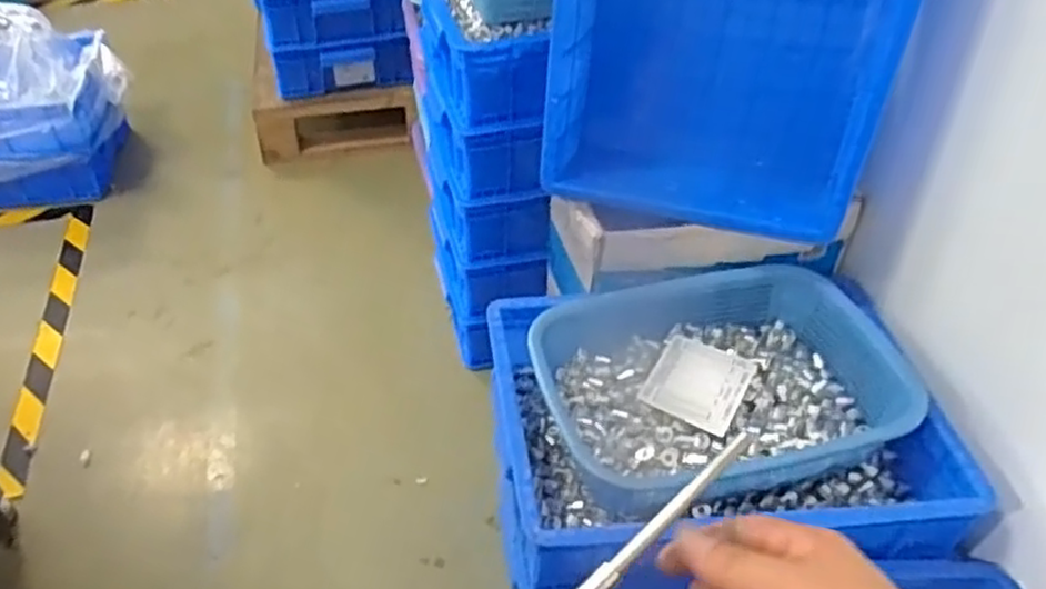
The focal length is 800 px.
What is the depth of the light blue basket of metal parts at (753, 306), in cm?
81.2
